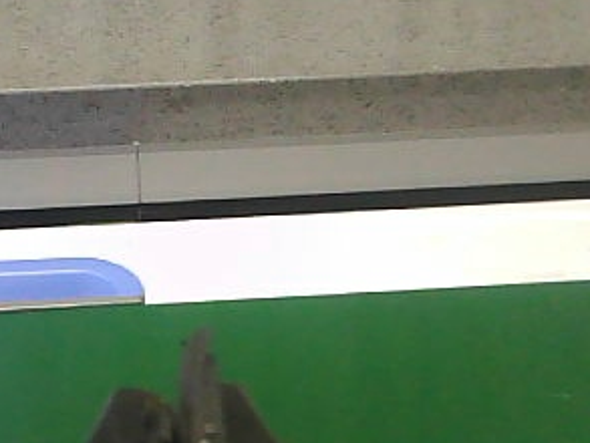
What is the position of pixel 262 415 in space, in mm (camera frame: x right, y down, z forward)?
(-12, 74, 378)

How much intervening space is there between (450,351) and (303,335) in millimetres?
60

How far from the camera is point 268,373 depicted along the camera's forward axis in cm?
40.2

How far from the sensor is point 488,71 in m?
0.59

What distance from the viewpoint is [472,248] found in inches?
23.72

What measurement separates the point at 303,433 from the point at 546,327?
12.3cm

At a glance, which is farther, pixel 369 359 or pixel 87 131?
pixel 87 131

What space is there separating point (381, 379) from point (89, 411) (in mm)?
116

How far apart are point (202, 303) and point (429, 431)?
0.12 m

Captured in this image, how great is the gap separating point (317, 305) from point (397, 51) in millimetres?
228

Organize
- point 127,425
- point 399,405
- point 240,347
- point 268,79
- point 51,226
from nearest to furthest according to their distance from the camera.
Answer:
1. point 127,425
2. point 399,405
3. point 240,347
4. point 268,79
5. point 51,226

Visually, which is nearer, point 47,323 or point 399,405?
point 399,405

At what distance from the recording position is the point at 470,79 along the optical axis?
595mm

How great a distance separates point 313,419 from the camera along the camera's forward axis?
380 millimetres

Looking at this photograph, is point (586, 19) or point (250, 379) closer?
point (250, 379)

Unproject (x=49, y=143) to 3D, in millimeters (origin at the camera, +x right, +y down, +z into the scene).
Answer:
(-147, -47, 580)

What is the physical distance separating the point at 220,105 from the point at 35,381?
0.793 feet

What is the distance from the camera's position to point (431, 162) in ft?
2.08

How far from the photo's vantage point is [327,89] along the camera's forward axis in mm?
586

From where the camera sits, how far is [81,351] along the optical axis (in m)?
0.41

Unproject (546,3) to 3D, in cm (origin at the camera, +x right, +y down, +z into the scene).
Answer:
(16.2, -14.2, 67.2)

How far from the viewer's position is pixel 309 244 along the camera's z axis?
0.60m

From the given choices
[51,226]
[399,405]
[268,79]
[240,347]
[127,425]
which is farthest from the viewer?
[51,226]
